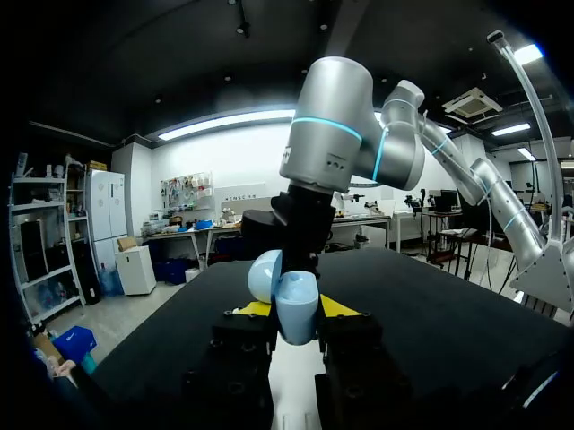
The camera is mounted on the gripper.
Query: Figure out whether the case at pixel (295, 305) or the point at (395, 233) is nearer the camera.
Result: case at pixel (295, 305)
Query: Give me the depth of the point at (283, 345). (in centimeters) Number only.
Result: 21.6
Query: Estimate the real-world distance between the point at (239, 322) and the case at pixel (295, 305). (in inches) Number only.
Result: 1.2
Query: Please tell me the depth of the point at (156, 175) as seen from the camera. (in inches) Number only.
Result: 114.3
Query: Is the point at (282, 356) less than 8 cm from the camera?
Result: No.
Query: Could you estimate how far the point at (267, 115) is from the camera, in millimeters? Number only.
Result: 2543
